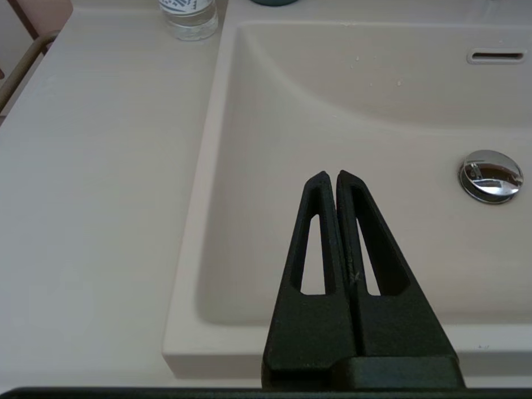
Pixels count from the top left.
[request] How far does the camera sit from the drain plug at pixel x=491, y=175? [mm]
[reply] 424 mm
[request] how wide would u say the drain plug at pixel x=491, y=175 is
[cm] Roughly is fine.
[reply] 7 cm
